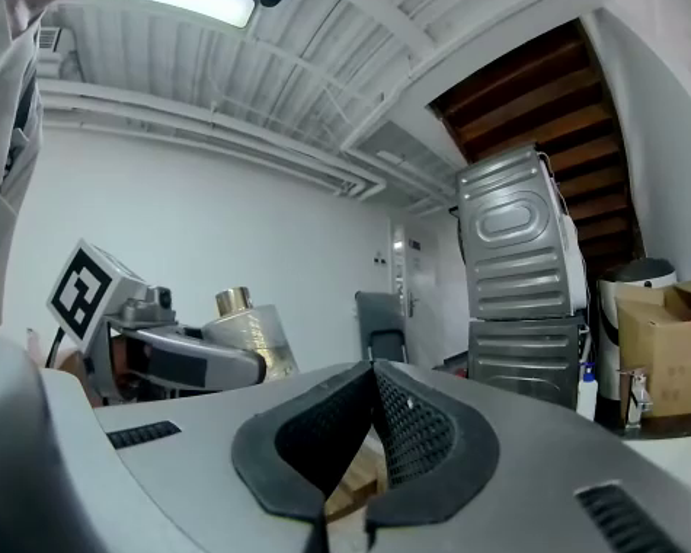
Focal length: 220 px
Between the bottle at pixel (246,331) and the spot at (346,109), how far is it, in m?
They're about 2.047 metres apart.

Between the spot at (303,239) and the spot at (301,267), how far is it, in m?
They're about 0.273 metres apart.

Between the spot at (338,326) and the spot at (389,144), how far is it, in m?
They're about 1.930 metres apart.

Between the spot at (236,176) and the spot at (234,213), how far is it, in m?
They're about 0.362 metres apart.

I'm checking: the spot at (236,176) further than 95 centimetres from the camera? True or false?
True.

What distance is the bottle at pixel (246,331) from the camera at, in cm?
Depth: 15.6 centimetres.

